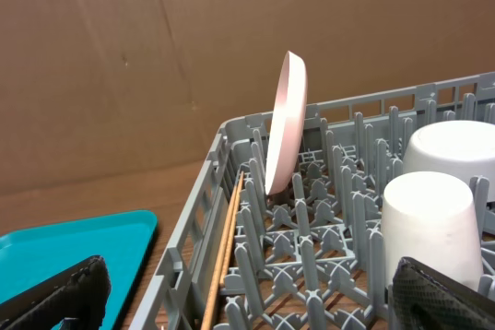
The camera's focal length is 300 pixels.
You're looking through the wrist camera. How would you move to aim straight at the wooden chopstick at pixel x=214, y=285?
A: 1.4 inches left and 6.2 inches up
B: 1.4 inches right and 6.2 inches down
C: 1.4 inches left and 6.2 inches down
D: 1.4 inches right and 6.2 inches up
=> C
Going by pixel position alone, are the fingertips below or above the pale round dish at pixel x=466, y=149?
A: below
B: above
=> A
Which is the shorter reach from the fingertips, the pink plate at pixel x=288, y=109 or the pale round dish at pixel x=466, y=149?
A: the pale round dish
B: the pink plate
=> B
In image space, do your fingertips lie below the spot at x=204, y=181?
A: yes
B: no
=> A
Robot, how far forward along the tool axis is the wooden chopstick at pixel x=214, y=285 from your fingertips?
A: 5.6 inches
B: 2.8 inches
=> A
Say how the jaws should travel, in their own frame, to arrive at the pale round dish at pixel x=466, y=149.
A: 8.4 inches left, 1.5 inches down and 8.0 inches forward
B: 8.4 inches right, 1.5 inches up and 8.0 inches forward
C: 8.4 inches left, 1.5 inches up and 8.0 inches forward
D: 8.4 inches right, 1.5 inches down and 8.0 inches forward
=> D
